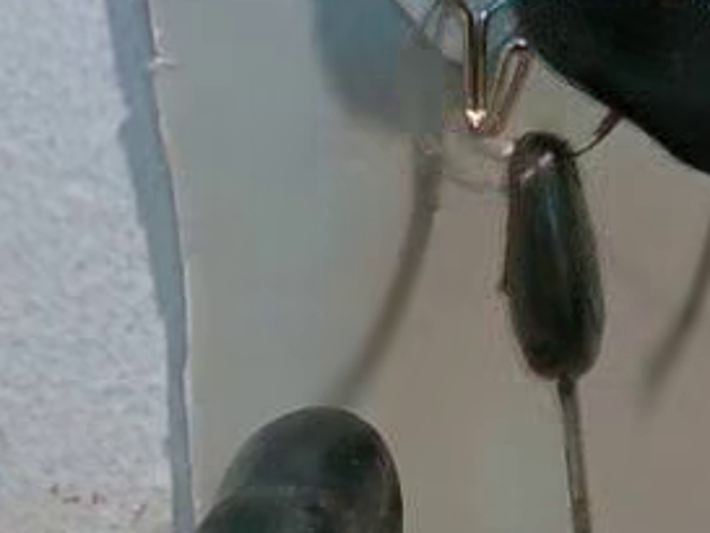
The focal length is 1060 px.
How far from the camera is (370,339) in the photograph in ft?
0.604

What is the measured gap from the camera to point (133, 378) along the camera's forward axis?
17.8cm

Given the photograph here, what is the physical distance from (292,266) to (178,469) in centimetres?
3.9

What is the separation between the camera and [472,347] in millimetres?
188

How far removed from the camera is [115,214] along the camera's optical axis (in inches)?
6.85

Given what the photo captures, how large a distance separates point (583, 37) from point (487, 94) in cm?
5.8

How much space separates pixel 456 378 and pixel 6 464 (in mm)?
76

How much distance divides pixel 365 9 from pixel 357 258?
0.040 metres

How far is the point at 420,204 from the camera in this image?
0.183 metres

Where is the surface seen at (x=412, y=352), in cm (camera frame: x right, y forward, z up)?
(1.0, 18.6, -1.5)

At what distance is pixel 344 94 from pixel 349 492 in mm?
105

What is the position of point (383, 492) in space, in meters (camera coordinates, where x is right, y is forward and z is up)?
(0.003, 0.093, -0.020)

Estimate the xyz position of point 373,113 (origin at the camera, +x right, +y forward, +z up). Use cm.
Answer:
(0.3, 17.9, 2.5)

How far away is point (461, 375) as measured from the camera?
7.42 inches

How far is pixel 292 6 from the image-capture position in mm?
173

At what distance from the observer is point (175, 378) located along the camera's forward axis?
0.588ft

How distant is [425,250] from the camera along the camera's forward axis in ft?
0.604

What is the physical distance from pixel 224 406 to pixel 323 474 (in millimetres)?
100
